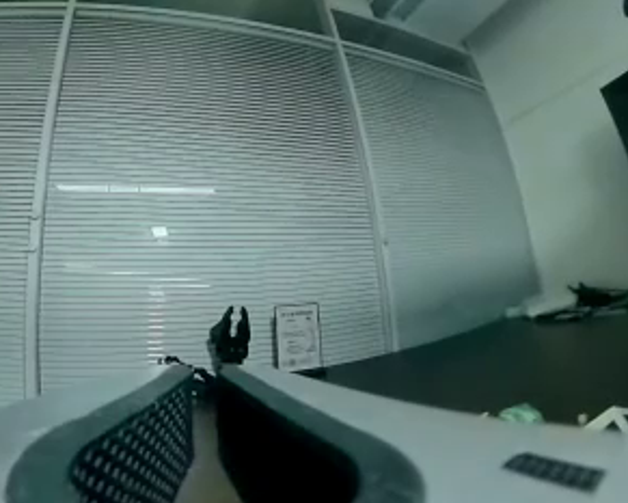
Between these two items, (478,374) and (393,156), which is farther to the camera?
(393,156)

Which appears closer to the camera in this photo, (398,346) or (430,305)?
(398,346)

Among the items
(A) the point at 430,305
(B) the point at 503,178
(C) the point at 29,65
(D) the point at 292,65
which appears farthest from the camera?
(B) the point at 503,178

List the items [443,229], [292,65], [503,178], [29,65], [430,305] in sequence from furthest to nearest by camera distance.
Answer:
[503,178], [443,229], [430,305], [292,65], [29,65]

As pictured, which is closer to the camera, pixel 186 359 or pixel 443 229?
pixel 186 359

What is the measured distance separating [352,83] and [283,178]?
27.03 inches

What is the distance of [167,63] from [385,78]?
1.168 m

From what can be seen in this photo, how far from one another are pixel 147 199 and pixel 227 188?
11.56 inches

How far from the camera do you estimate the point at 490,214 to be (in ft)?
6.271

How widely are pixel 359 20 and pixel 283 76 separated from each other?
2.675ft

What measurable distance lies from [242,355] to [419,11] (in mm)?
2248

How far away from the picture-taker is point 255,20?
134.9 cm

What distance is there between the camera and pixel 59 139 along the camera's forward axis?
833 mm

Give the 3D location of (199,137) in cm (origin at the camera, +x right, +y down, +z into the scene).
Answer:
(-41.0, -42.6, 110.5)

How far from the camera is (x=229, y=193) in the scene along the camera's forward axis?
1.135 m

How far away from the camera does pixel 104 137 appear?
919 mm

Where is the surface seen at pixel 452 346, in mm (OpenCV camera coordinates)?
(563, 382, 1351)

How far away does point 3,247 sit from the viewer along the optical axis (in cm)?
71.2

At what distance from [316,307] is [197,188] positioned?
58.6cm

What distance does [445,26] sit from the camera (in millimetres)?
1998

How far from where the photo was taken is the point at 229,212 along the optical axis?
3.690 feet

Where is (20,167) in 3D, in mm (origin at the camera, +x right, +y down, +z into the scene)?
(-947, -259, 755)

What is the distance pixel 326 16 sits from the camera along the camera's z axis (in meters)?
1.560
